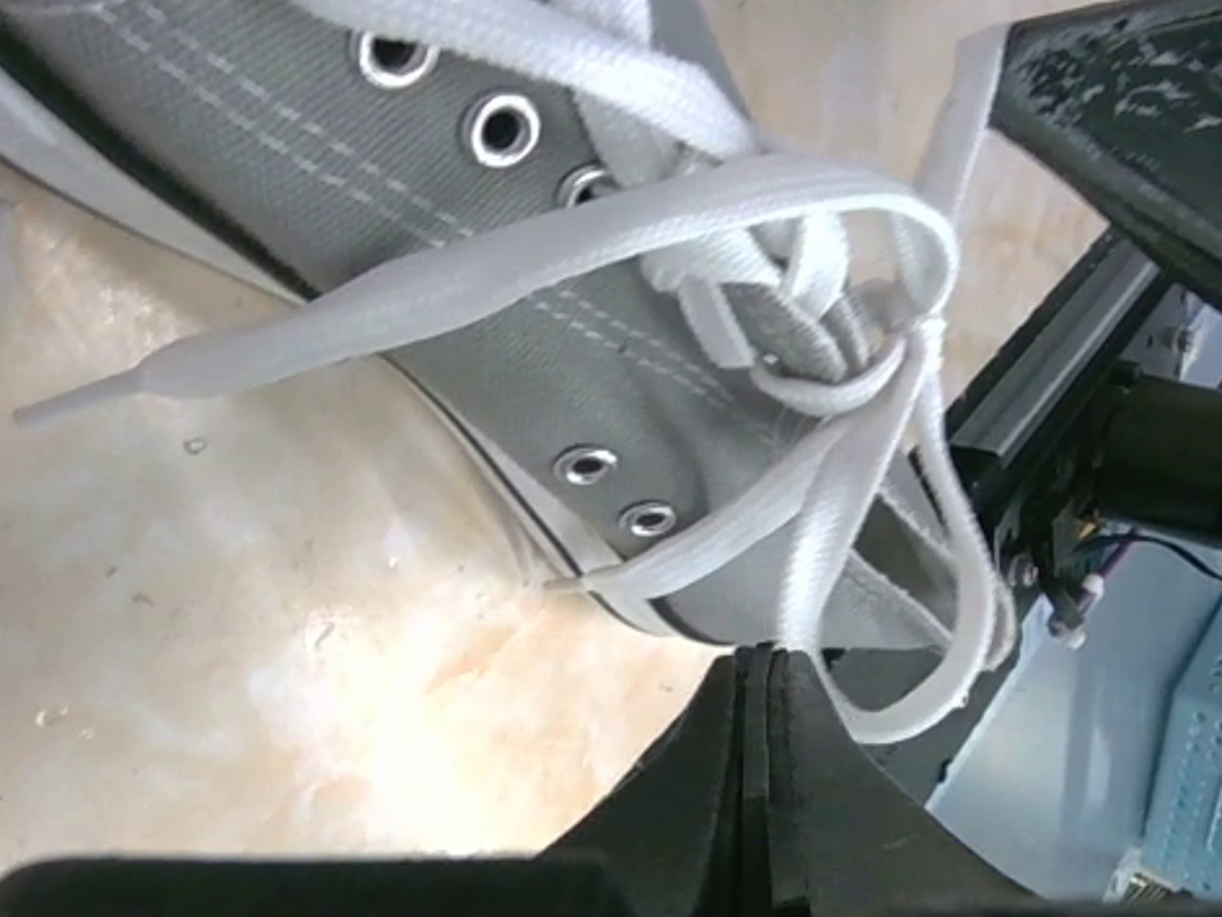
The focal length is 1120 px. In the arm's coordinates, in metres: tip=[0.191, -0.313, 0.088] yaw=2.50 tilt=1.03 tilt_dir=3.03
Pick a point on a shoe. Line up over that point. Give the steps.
Shoe: pixel (412, 120)
Where the gripper would land: (391, 539)
Error right in the image ≈ -0.021 m
Error up in the image ≈ 0.070 m
Image right, in the arm's axes = (cos(yaw), sin(yaw)) = (cos(2.50), sin(2.50)) = (-0.801, 0.598)
Image up, in the arm's axes = (-sin(yaw), cos(yaw)) = (-0.598, -0.801)
Move = error right * image right + error up * image up = -0.021 * (-0.801, 0.598) + 0.070 * (-0.598, -0.801) = (-0.025, -0.069) m
New position = tip + move = (0.191, -0.313) + (-0.025, -0.069) = (0.166, -0.382) m
Distance to move = sqrt((-0.025)^2 + (-0.069)^2) = 0.073 m
Already lined up (within 0.02 m)? 0.073 >= 0.02, so no
